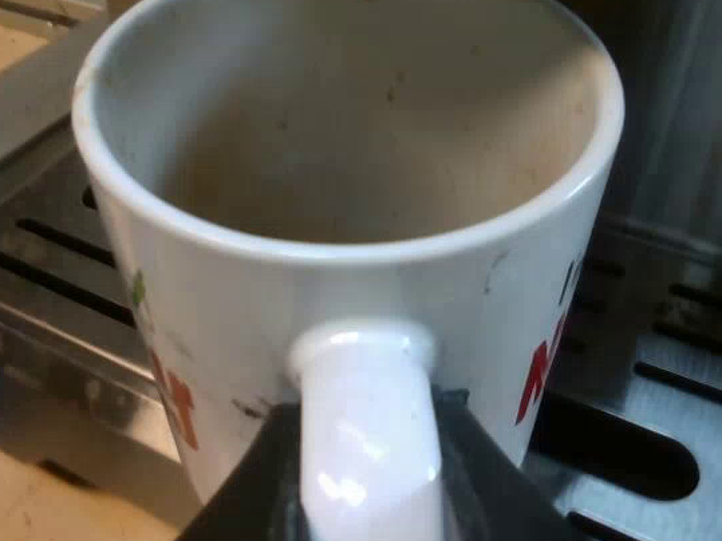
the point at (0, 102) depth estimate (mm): 348
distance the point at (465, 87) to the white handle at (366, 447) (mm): 97
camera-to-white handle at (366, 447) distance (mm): 95
